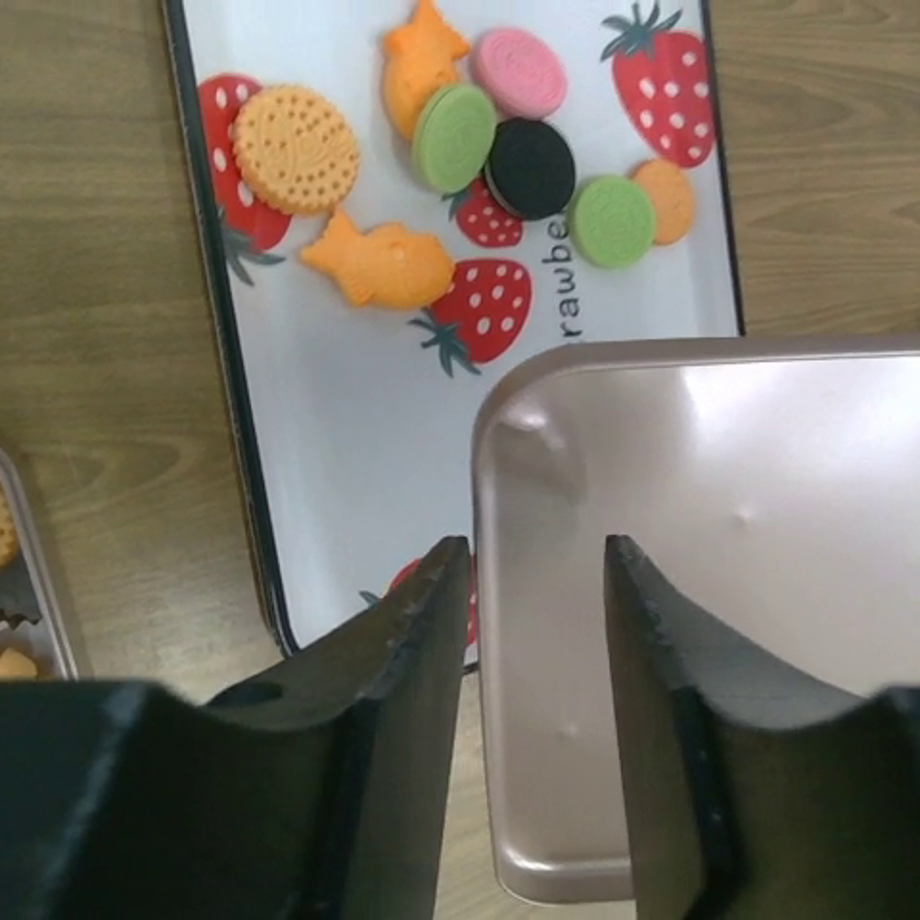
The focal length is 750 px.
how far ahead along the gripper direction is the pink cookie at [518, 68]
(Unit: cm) 27.1 cm
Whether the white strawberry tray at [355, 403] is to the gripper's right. No
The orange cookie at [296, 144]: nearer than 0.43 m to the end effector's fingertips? Yes
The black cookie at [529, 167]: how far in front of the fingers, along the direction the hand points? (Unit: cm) 24.1 cm
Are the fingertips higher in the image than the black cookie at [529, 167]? No
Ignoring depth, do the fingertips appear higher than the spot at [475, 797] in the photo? Yes
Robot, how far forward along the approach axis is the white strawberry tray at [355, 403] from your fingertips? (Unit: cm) 13.8 cm
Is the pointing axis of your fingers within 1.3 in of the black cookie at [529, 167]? No
